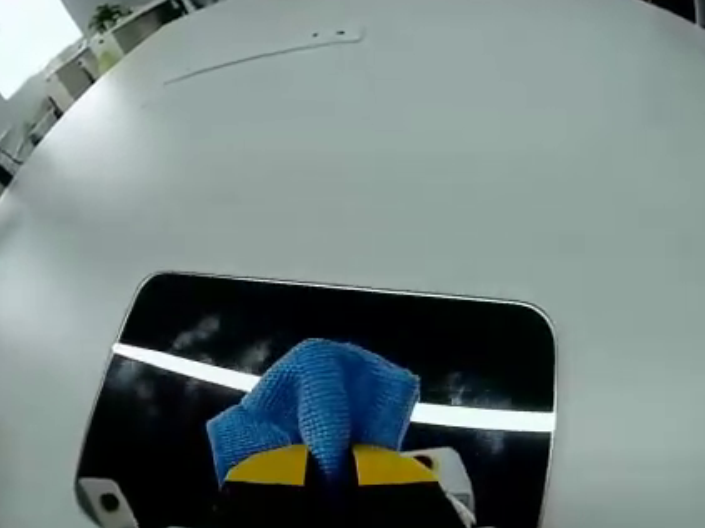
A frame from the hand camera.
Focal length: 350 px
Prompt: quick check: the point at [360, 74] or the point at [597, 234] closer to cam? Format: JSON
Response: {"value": "point at [597, 234]"}

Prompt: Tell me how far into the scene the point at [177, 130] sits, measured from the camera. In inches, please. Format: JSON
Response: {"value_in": 12.2}

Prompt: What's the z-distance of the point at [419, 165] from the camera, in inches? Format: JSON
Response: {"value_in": 8.4}

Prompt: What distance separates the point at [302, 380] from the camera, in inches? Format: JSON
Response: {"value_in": 4.1}

